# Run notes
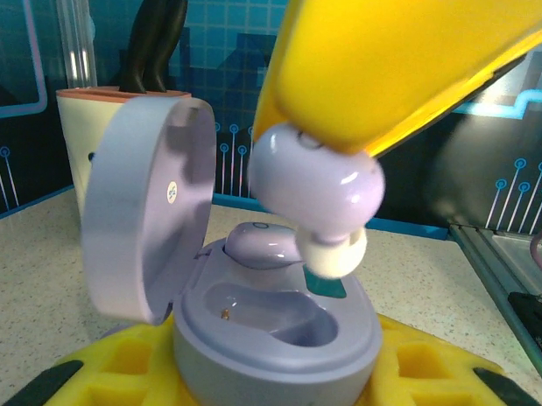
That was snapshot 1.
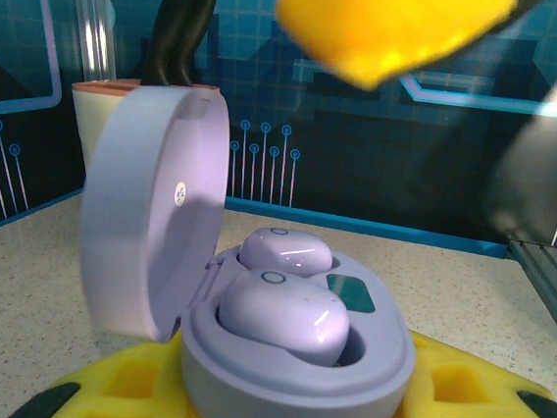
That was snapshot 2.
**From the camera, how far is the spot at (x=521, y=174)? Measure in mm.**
561mm

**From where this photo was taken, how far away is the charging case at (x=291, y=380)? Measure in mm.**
49mm

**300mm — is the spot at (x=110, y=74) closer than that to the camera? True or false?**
false

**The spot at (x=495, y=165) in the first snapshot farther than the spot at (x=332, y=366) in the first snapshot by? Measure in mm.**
519mm

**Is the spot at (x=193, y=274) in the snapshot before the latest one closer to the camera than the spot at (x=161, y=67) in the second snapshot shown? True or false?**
true

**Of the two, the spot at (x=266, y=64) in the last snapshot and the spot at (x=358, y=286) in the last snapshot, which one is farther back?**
the spot at (x=266, y=64) in the last snapshot

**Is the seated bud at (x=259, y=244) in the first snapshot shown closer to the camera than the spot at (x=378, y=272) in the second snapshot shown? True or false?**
true

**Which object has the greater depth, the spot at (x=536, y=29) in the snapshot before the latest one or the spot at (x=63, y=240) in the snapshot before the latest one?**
the spot at (x=63, y=240) in the snapshot before the latest one

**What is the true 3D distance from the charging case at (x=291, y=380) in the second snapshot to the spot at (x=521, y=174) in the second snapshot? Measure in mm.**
633mm

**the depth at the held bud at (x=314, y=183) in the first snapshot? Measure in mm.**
47mm

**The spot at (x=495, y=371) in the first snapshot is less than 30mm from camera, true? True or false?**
false

